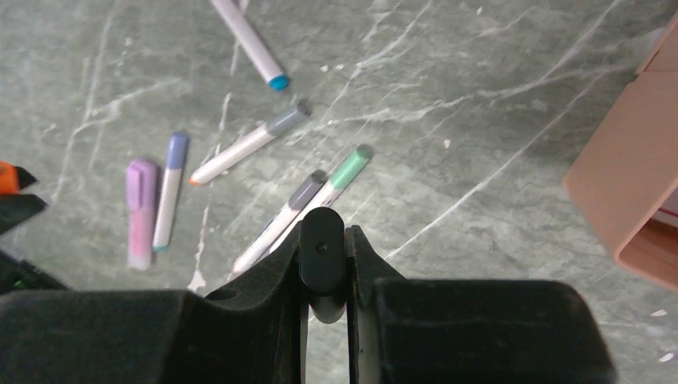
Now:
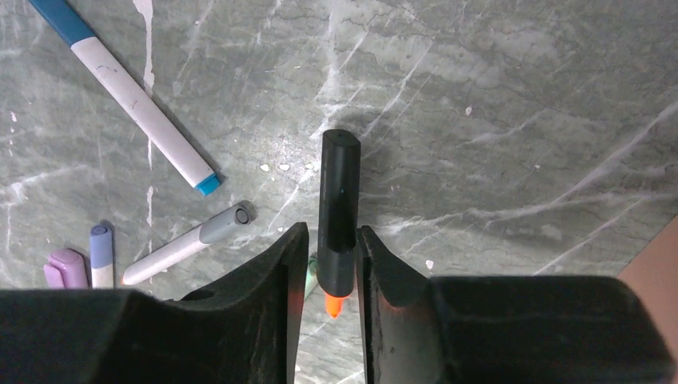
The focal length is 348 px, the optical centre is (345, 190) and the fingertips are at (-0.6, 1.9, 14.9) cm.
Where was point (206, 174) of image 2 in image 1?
[278, 73]
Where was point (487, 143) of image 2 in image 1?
[492, 35]
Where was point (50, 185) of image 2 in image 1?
[144, 99]
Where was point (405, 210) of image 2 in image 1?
[430, 95]
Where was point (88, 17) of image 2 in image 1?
out of view
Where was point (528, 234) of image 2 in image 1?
[522, 109]
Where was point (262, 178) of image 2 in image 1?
[321, 78]
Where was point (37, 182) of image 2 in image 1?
[133, 98]
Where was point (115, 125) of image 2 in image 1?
[210, 41]
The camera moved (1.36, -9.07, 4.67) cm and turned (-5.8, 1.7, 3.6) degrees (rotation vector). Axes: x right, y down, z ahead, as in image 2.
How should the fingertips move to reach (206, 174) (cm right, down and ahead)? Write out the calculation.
Match in image 1: (278, 73)
Lens distortion: small
With the camera's turn undone = (278, 73) rotated by (5.8, -1.7, -3.6) degrees = (256, 36)
Shift in y = 36 − 174 = -138 px
Pixels from centre = 36 − 190 = -154 px
Depth = (focal length × move down − pixels from centre × move ahead) / shift = (348 × (-9.07) − (-154) × 4.67) / (-138) = (-3156.36 − (-719.18)) / (-138) = -2437.18 / (-138) = 17.7 cm
Right of the camera = (x − centre x) × depth / focal length = (206 − 345) × 17.7 / 348 = -7.1 cm
Down from the camera = (y − centre y) × depth / focal length = (174 − 190) × 17.7 / 348 = -0.8 cm
Offset = (right, down, depth) − fingertips = (-7.1, -0.8, 17.7) − (-0.6, 1.9, 14.9) = (-6.5, -2.7, 2.8) cm
Would closing now pinch that exact spot? no
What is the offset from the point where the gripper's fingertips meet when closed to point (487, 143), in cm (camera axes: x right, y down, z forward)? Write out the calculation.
Match in image 1: (492, 35)
Lens distortion: small
With the camera's turn undone = (492, 35) rotated by (5.8, -1.7, -3.6) degrees = (476, -16)
Shift in y = -16 − 143 = -159 px
Pixels from centre = -16 − 190 = -206 px
Depth = (focal length × move down − pixels from centre × move ahead) / shift = (348 × (-9.07) − (-206) × 4.67) / (-159) = (-3156.36 − (-962.02)) / (-159) = -2194.34 / (-159) = 13.8 cm
Right of the camera = (x − centre x) × depth / focal length = (487 − 345) × 13.8 / 348 = 5.6 cm
Down from the camera = (y − centre y) × depth / focal length = (143 − 190) × 13.8 / 348 = -1.9 cm
Offset = (right, down, depth) − fingertips = (5.6, -1.9, 13.8) − (-0.6, 1.9, 14.9) = (6.2, -3.8, -1.1) cm
Would closing now pinch that exact spot? no
